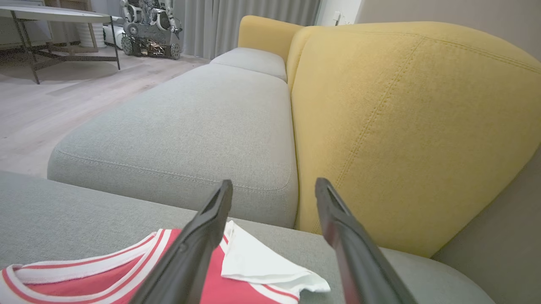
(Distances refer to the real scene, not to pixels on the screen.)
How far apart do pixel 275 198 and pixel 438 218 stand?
0.30 metres

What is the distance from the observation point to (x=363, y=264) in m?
0.06

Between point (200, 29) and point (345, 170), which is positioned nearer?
point (345, 170)

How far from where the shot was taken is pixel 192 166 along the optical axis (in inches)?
17.07

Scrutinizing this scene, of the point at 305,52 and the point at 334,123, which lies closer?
the point at 334,123

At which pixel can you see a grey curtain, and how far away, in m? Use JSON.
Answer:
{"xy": [225, 25], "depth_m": 2.981}

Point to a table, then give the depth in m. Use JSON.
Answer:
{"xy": [55, 17], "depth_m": 1.298}

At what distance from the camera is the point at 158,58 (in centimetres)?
264.5

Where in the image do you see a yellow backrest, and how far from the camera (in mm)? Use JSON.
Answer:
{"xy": [401, 127], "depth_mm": 287}

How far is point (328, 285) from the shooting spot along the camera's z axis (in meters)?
0.24

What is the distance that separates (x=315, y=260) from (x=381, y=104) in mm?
235

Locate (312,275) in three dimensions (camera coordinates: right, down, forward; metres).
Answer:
(0.047, 0.122, 0.238)

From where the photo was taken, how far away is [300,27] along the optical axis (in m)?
2.28

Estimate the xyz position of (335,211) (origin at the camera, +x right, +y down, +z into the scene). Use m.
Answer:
(0.026, 0.017, 0.084)

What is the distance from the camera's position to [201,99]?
2.233ft

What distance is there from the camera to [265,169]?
1.565 feet

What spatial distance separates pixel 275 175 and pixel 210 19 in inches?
133.36

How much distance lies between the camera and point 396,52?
0.28m

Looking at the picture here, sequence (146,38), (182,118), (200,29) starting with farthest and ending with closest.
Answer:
(200,29) > (146,38) > (182,118)

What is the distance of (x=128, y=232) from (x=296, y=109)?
74.8 centimetres
